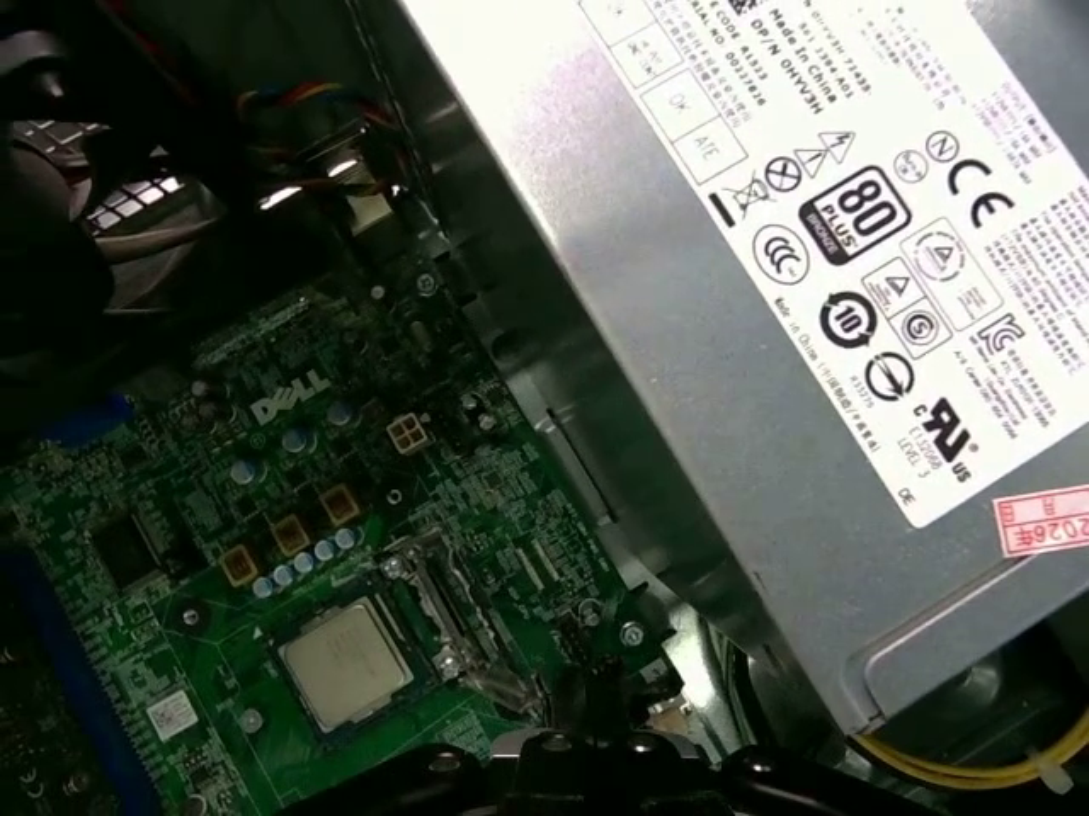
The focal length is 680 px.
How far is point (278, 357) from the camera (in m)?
0.223
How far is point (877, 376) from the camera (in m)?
0.079
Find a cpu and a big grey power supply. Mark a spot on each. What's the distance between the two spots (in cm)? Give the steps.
Cpu: pixel (346, 662), depth ≈ 20.8 cm
Big grey power supply: pixel (817, 254), depth ≈ 8.1 cm
Difference in the image plane ≈ 13.4 cm
Depth difference = 20.8 − 8.1 = 12.7 cm
Distance = √(difference in the image plane² + depth difference²) = √(13.4² + 12.7²) = 18.5 cm
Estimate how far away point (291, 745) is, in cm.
21.1
